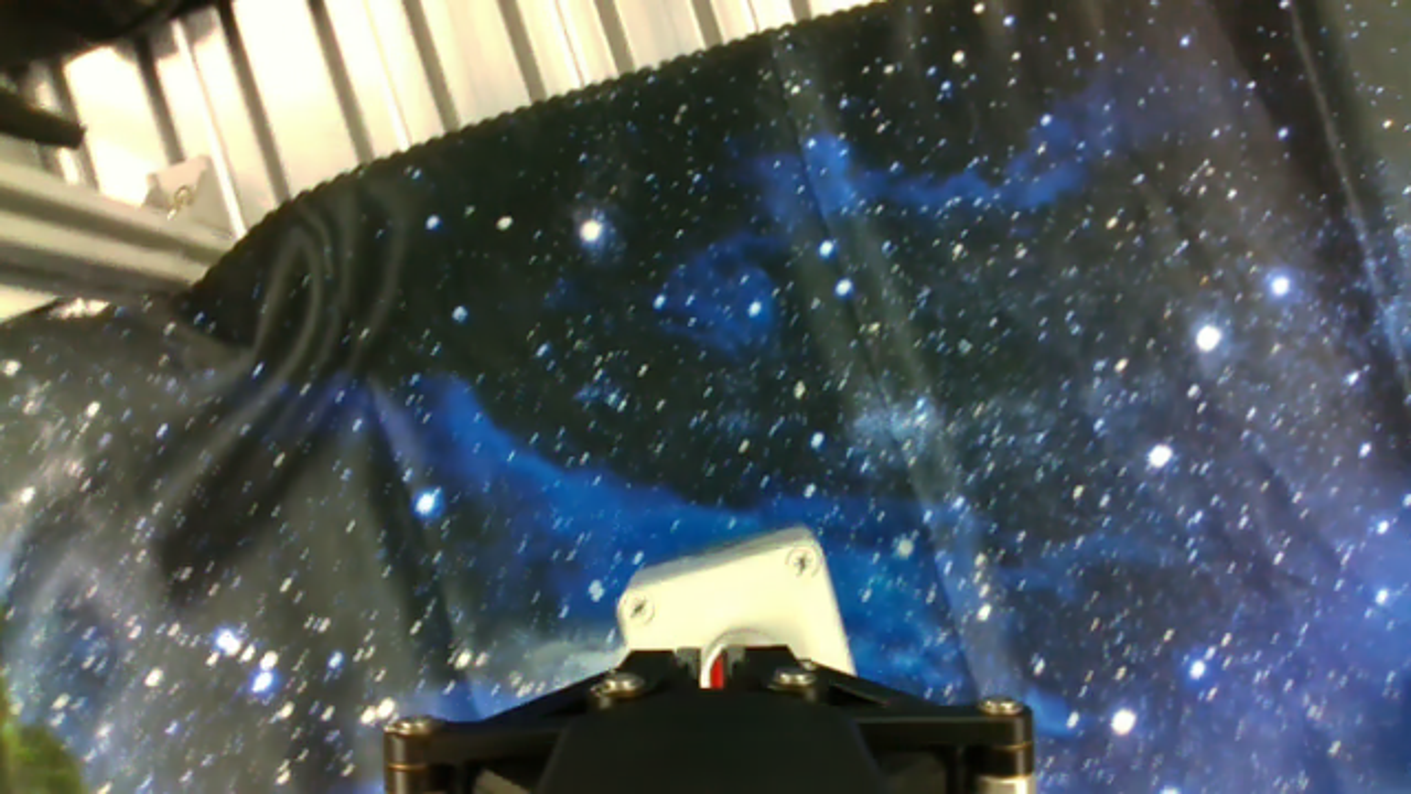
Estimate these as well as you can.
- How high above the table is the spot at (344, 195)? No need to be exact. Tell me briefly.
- Relative to the table, the height of the spot at (344, 195) is 2 cm.
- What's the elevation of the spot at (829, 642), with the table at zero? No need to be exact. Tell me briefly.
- The spot at (829, 642) is 8 cm above the table.
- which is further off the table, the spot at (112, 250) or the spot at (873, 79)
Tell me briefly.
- The one that's higher is the spot at (112, 250).
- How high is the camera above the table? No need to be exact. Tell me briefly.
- The lens's height over the table is 43 cm.
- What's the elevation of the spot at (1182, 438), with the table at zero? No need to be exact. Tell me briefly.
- Relative to the table, the height of the spot at (1182, 438) is 0 cm.
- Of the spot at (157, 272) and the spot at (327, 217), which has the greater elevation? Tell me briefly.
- The one that's higher is the spot at (157, 272).
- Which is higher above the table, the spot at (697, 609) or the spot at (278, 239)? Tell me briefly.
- Of the spot at (697, 609) and the spot at (278, 239), the spot at (697, 609) is higher.
